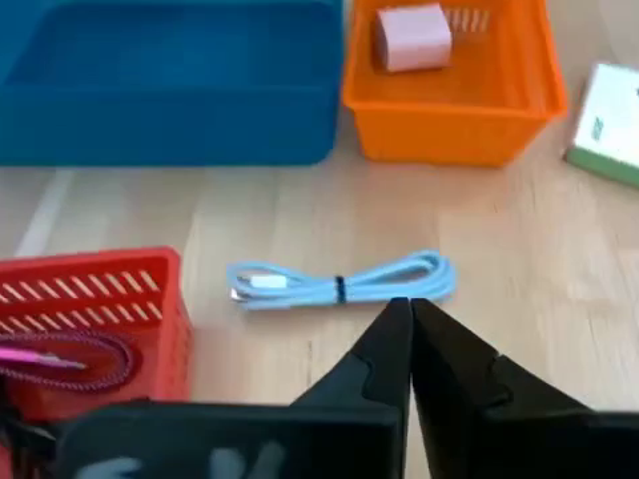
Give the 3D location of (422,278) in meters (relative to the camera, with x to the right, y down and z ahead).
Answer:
(0.052, 0.020, 0.212)

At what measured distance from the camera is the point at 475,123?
8.48 inches

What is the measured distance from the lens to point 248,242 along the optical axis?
0.796 feet

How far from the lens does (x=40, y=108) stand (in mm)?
233

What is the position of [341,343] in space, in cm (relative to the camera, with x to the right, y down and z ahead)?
(1.1, 5.1, 21.0)

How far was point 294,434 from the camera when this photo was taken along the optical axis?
0.117 feet

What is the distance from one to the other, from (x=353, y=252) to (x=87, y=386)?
141mm

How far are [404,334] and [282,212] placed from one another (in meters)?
0.178

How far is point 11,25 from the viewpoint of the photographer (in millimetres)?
327

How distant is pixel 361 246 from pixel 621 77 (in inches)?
8.28

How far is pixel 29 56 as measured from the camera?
1.090 ft

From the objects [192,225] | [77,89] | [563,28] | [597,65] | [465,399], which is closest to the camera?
[465,399]

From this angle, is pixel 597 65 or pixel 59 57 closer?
pixel 597 65

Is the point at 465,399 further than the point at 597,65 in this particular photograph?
No

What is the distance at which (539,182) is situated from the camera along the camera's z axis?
24.9cm

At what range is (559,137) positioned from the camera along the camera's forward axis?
10.45 inches

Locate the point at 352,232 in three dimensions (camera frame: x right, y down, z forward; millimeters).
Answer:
(19, -4, 241)

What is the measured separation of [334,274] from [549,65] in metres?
0.161

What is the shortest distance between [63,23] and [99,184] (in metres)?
0.168

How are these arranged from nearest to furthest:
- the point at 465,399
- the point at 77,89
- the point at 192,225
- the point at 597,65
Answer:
the point at 465,399, the point at 77,89, the point at 192,225, the point at 597,65

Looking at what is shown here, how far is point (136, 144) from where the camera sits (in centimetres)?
25.5

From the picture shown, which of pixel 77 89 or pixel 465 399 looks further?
pixel 77 89

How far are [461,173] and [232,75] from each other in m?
0.175
